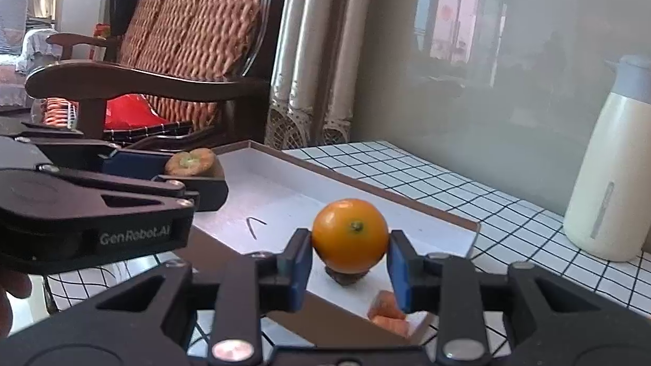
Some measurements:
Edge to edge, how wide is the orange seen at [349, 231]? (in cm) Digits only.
2.7

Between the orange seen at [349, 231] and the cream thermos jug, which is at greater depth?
cream thermos jug

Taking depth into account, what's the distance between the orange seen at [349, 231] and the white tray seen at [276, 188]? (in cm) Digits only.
38.8

